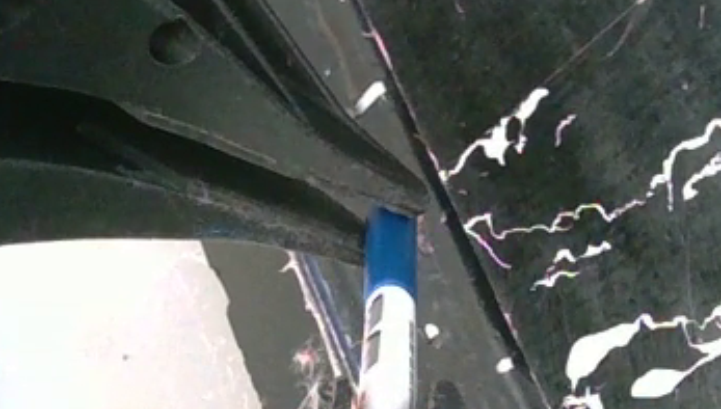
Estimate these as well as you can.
please estimate depth for the surface at (x=360, y=235)
I need it in metres. Just the number. 0.204
Does the surface at (x=127, y=187) fall at a range of less than 0.1 m from the camera? Yes or no? No
Estimate depth: the surface at (x=618, y=23). I need it in metres. Just the number. 0.220
Find the depth of the surface at (x=593, y=5). I need it in metres. Just the number. 0.225
